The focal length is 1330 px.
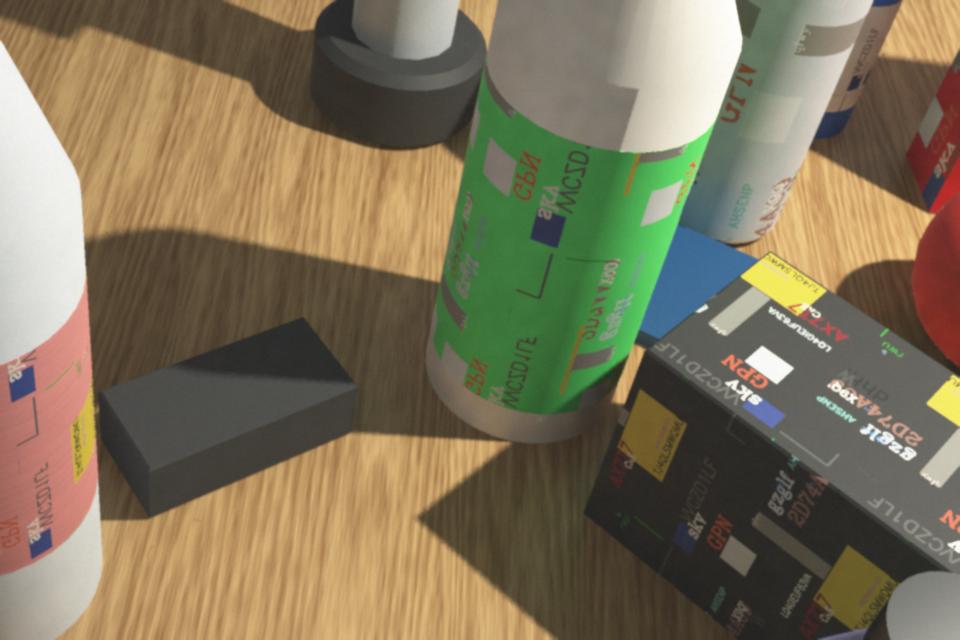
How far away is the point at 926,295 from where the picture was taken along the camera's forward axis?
0.476 meters

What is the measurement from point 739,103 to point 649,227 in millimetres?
121

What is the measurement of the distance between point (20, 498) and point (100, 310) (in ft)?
0.474

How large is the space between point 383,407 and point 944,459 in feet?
0.580

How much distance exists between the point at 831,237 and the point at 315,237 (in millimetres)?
210

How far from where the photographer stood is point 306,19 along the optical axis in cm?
58.6

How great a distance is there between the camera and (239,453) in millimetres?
397

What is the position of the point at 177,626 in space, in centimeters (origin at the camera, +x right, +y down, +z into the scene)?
(-8.4, 8.5, 37.0)

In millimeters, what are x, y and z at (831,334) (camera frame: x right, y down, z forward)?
(102, 4, 383)

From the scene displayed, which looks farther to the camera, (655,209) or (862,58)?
(862,58)

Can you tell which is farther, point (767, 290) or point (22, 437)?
point (767, 290)

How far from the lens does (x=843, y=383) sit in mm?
370

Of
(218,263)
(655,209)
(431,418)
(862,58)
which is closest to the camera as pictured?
(655,209)

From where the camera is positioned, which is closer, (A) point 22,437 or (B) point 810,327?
(A) point 22,437

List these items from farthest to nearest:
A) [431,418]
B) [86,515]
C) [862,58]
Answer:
[862,58], [431,418], [86,515]

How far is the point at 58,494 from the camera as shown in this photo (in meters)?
0.322

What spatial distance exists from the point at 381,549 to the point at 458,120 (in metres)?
0.203

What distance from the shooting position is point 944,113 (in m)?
0.557

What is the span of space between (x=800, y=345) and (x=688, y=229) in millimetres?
147

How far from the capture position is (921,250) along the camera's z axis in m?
0.483

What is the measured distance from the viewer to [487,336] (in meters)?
0.410

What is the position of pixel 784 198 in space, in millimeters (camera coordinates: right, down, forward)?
(119, -47, 517)

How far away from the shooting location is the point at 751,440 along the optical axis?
1.163 ft
